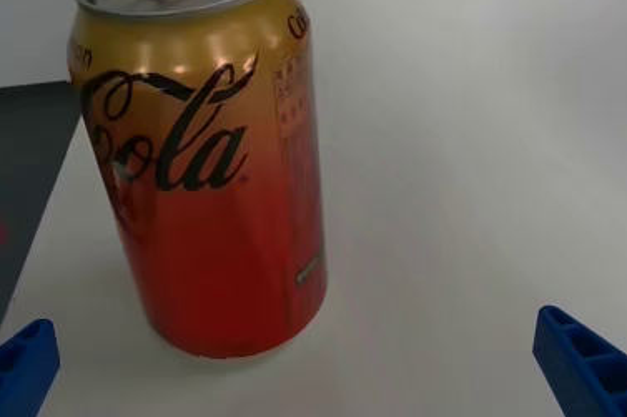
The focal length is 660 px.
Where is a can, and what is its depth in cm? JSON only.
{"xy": [197, 95], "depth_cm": 15.1}
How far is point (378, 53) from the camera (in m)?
0.379
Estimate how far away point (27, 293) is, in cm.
23.4
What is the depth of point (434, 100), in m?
0.336
